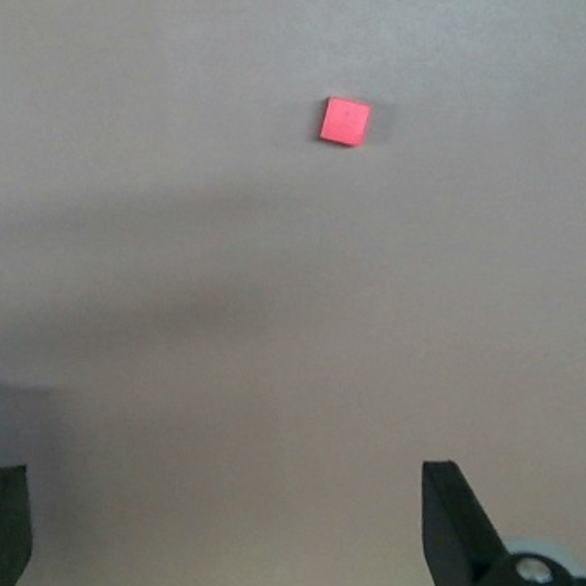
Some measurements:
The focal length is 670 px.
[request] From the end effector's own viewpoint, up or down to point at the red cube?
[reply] Up.
